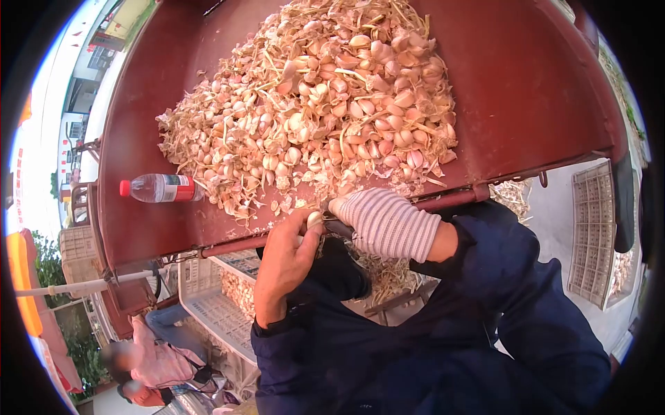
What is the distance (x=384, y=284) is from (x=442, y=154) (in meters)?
0.568

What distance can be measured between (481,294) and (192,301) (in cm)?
109.3

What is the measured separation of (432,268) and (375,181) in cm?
15.6

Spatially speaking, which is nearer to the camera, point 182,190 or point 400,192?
point 400,192

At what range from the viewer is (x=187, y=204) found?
468 millimetres

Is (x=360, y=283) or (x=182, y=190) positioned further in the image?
(x=360, y=283)

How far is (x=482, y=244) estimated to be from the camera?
0.630ft

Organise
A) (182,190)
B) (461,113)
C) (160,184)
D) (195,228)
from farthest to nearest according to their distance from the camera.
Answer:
(195,228), (182,190), (160,184), (461,113)

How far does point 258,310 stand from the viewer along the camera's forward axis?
0.779ft

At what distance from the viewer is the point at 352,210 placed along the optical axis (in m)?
0.232

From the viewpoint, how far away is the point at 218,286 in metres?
0.991

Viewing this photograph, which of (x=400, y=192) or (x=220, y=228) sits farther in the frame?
(x=220, y=228)

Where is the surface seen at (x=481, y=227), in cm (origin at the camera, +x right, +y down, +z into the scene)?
(17.6, 1.4, 20.4)

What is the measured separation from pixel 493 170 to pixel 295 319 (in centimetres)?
32.7

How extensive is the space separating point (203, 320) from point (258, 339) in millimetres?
759

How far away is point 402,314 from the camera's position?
27.41 inches

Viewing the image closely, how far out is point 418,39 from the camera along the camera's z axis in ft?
0.684

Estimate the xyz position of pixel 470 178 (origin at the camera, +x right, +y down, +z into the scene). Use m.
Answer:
(0.210, -0.056, 0.268)

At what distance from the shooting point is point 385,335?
36.5 centimetres

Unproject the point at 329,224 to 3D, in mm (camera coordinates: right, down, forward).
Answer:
(-2, 11, 278)

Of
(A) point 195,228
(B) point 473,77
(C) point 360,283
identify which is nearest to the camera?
(B) point 473,77

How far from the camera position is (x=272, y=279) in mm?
233

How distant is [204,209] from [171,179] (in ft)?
0.404
